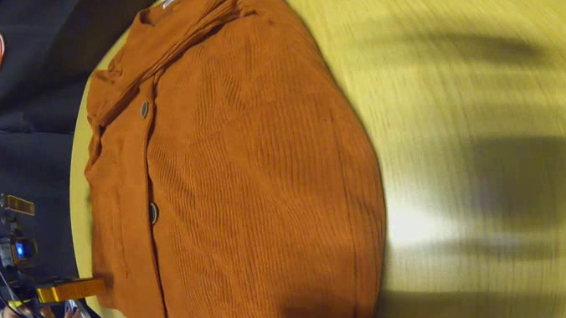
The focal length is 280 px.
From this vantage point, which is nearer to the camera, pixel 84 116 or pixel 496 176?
pixel 496 176

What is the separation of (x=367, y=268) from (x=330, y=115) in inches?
3.74

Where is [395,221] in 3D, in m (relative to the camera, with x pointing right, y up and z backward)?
(0.057, -0.034, -0.123)

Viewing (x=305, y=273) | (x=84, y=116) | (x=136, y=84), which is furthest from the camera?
(x=84, y=116)

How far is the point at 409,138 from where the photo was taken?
128mm

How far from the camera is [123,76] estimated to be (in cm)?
37.5

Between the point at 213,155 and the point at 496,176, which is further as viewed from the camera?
the point at 213,155

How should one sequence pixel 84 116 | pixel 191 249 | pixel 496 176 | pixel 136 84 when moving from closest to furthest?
pixel 496 176, pixel 191 249, pixel 136 84, pixel 84 116

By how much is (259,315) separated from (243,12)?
27.3 cm

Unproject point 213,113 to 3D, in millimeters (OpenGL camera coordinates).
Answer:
(-53, 41, -202)

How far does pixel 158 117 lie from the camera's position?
0.260 metres

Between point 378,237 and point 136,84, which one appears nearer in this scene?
point 378,237

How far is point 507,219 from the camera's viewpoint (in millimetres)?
90

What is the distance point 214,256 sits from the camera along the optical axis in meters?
0.173

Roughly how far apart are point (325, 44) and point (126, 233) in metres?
0.306

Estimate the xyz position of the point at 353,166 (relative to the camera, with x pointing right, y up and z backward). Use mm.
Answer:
(36, -3, -136)

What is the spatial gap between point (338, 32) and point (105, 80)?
417 millimetres

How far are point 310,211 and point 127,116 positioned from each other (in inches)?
11.73

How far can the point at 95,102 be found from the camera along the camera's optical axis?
13.99 inches

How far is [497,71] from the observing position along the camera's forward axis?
10.4cm

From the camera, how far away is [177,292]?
0.650ft

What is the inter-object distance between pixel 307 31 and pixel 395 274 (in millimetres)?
187

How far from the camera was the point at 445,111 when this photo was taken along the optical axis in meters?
0.119
